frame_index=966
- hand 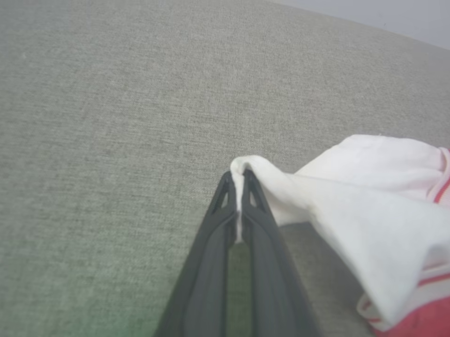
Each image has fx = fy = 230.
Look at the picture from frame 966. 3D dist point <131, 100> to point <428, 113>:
237 mm
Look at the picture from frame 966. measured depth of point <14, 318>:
88 mm
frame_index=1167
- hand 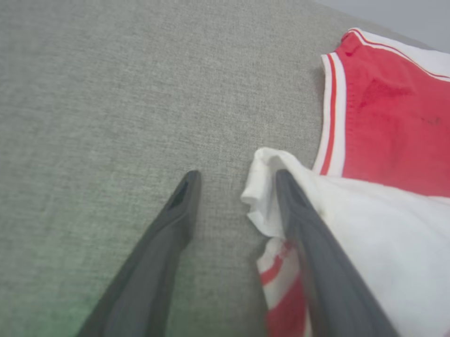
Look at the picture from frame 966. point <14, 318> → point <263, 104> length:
161 mm
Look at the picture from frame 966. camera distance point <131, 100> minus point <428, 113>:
-31 mm
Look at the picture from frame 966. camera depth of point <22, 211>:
107 mm
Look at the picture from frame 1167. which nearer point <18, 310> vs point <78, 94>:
Point <18, 310>
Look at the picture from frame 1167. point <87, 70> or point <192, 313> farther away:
Point <87, 70>
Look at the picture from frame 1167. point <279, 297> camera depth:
88 mm
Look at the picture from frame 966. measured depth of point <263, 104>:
158 mm
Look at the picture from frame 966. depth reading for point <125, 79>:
158 mm
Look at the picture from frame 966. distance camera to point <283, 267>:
62 mm
